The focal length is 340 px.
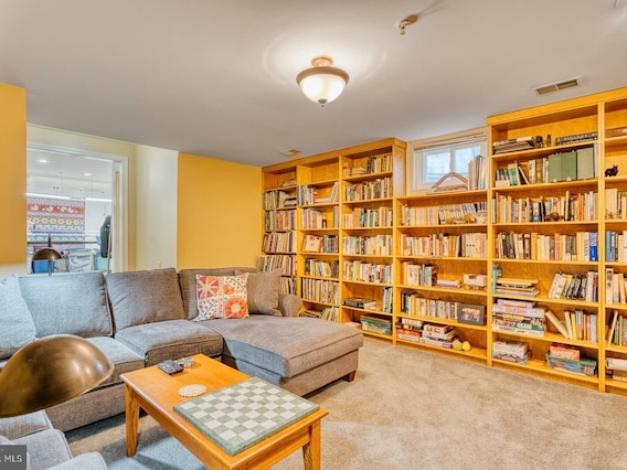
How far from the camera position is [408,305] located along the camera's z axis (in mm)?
3746

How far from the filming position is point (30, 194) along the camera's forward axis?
16.2 ft

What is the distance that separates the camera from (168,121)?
309 centimetres

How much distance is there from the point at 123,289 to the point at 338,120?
240cm

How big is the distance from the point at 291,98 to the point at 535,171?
2.18m

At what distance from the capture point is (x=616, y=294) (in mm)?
2643

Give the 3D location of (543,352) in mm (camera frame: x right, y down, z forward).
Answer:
(2072, 1061, 3137)

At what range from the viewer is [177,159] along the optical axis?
4138mm

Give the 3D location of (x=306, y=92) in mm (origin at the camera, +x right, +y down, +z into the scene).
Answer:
(-48, -901, 2146)

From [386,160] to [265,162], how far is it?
1794mm

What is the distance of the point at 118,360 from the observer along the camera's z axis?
2.13 meters

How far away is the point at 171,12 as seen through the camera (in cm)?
161

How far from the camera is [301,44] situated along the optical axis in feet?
6.23

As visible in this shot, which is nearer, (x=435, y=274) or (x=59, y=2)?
(x=59, y=2)

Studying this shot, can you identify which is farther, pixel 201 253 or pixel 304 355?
pixel 201 253

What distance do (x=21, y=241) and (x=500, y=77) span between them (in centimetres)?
360

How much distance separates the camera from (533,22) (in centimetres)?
175

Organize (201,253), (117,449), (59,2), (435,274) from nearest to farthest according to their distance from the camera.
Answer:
(59,2) → (117,449) → (435,274) → (201,253)

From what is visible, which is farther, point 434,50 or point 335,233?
point 335,233

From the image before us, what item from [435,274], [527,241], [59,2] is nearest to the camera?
[59,2]

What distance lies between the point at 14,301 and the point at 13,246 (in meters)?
0.53

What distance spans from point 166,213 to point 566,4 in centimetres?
409

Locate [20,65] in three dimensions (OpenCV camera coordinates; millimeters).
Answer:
(-1841, -1064, 2082)
